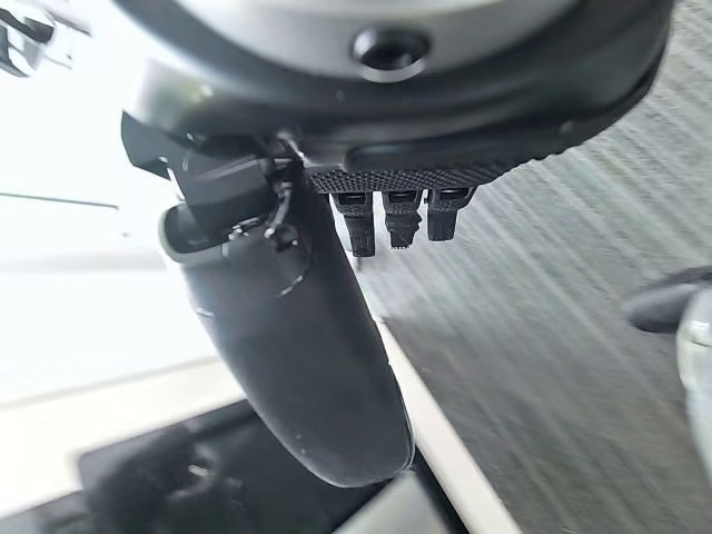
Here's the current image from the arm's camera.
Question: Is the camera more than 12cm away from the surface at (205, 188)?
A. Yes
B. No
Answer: B

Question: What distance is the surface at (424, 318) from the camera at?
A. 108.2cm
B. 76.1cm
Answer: B

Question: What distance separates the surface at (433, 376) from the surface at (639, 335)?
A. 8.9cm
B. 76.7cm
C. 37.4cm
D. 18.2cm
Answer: C

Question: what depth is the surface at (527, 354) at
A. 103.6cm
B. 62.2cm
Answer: B

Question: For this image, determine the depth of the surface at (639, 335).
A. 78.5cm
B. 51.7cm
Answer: B

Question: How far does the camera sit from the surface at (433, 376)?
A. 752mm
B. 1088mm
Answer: A

